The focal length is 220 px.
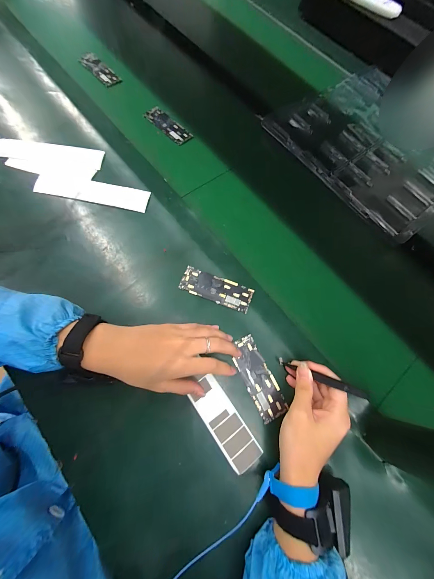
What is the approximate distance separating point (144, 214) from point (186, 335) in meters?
0.258

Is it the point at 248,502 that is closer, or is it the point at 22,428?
the point at 248,502

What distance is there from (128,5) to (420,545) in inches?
52.94

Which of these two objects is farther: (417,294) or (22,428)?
(417,294)

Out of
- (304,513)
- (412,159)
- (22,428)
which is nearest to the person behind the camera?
(304,513)

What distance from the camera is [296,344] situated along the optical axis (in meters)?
0.367

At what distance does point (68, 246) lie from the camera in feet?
1.350

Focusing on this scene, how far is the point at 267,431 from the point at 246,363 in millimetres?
98

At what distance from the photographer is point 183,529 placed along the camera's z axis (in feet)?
0.935

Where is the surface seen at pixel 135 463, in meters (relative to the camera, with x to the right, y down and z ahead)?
(-0.116, 0.249, 0.320)

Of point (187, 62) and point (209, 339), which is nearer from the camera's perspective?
point (209, 339)

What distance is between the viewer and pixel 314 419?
0.907 ft

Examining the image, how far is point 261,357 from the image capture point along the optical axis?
0.357 meters

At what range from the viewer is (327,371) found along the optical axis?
0.300 metres

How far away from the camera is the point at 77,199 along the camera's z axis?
0.432 metres

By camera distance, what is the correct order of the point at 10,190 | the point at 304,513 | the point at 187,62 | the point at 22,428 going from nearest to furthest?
the point at 304,513 → the point at 22,428 → the point at 10,190 → the point at 187,62

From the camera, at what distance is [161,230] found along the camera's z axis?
41.8 centimetres

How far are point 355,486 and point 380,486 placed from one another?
0.114ft

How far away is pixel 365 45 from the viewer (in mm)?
626

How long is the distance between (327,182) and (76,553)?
2.307ft

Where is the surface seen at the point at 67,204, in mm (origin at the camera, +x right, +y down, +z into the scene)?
(-288, -163, 429)

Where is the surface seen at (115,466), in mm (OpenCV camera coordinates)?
(-143, 249, 315)

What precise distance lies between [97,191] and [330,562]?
63.2cm
